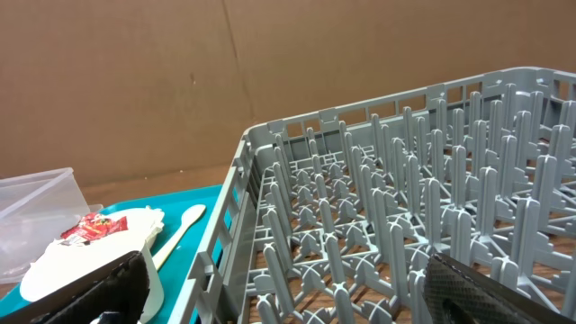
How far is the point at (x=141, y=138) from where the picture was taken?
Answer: ~0.672 m
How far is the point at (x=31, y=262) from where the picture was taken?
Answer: ~0.468 m
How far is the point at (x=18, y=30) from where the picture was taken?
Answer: ~0.593 m
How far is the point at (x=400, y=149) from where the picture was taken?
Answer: ~0.410 m
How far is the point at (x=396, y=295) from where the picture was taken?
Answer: ~0.255 m
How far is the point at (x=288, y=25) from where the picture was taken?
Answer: ~0.530 m
